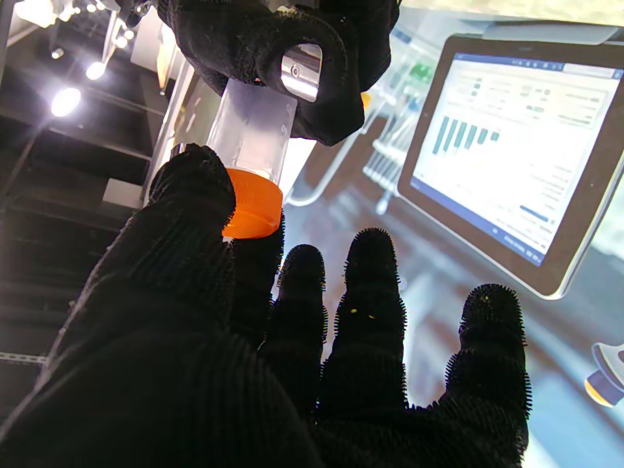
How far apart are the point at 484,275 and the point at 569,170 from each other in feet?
0.672

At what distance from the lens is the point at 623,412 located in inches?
18.53

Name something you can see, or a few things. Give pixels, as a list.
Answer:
- clear test tube (252, 134)
- orange cap (251, 206)

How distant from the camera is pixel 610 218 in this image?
1.765ft

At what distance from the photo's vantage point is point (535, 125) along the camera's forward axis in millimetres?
651

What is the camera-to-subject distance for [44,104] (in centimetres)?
372.1

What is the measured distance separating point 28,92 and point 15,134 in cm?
55.4

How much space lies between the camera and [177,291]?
0.067m

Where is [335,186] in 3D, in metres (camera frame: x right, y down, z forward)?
(0.060, -0.133, 1.000)

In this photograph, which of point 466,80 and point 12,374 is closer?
point 466,80

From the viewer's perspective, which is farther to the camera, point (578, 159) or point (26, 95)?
point (26, 95)

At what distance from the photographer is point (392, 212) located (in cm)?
83.3

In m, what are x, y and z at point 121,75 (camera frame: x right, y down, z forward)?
(-2.437, -2.030, 4.258)

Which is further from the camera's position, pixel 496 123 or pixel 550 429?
pixel 496 123

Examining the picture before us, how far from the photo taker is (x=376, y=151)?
91.7 centimetres

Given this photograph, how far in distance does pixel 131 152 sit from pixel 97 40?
1.590 metres

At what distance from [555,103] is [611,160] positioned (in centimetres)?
14.3

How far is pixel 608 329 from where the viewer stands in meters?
0.506
